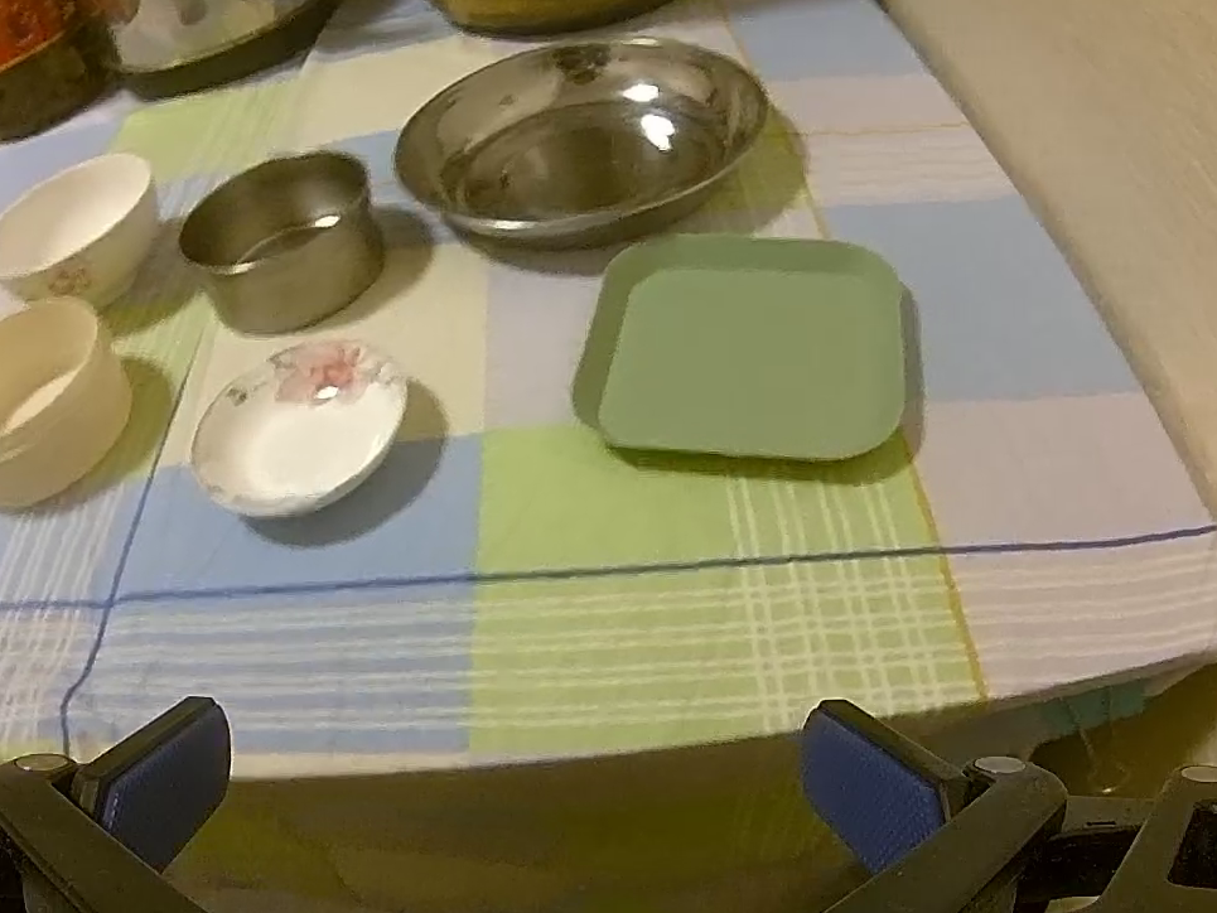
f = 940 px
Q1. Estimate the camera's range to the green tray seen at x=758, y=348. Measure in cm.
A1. 40.3 cm

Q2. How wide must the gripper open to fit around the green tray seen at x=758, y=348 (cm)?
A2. 14.3 cm

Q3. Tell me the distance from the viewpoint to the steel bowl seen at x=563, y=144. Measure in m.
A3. 0.540 m

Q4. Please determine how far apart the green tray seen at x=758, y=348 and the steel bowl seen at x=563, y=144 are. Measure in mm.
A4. 213 mm

